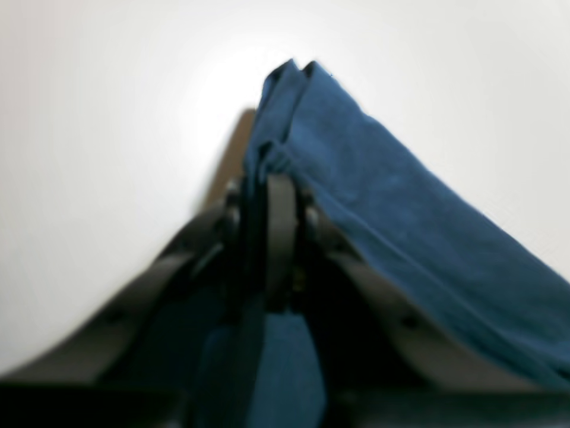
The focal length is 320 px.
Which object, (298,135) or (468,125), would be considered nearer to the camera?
(298,135)

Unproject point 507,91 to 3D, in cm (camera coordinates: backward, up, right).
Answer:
(-22.6, 8.1, 14.8)

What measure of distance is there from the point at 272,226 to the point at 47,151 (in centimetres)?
9.8

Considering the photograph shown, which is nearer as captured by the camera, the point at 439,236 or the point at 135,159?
the point at 135,159

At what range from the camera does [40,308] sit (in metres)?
0.12

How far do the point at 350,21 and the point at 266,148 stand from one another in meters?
0.10

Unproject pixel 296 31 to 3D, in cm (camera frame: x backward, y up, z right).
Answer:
(-16.9, 9.5, 0.6)

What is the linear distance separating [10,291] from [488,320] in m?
0.23

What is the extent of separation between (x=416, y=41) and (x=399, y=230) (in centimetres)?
11.7

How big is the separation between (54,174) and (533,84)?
0.30 meters

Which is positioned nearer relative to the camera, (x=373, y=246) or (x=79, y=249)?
(x=79, y=249)

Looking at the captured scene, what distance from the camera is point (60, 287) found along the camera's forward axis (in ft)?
0.39

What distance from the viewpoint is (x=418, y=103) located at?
7.70 inches

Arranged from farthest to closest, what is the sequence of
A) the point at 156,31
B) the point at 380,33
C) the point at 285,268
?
the point at 380,33 > the point at 156,31 > the point at 285,268

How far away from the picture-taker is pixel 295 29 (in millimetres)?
169

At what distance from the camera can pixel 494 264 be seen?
0.19 metres

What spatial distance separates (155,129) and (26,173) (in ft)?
0.17

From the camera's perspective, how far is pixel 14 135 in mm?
118

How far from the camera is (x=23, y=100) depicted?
120 millimetres

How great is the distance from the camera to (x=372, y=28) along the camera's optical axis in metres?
0.19

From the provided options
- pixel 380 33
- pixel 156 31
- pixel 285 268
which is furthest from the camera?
pixel 380 33

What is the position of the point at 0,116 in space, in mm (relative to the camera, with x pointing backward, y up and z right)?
(-117, 38, -111)

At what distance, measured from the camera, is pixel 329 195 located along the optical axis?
0.16 m
